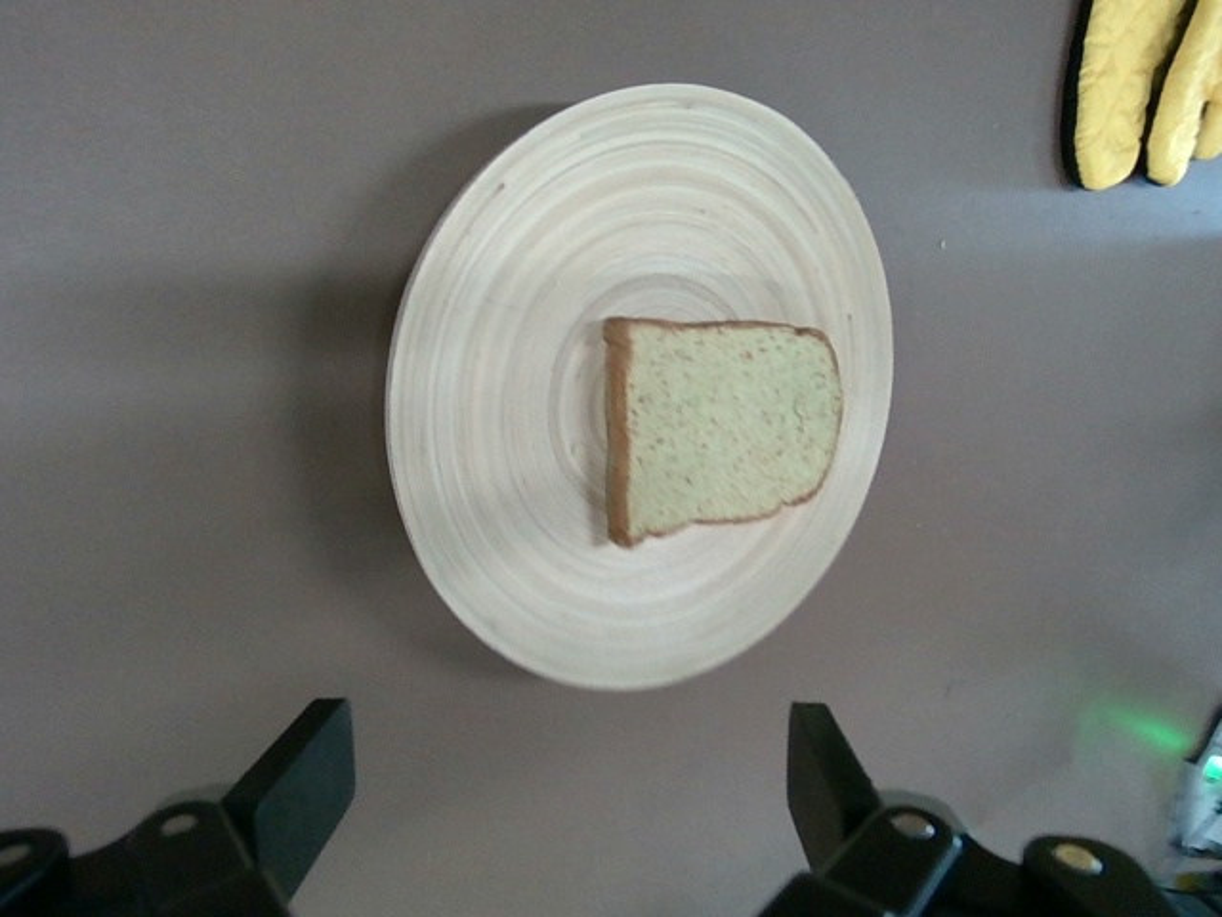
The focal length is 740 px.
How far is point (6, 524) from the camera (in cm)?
27.1
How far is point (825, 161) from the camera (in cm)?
38.6
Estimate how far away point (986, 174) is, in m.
0.517
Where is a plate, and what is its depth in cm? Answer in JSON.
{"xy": [497, 440], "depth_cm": 34.9}
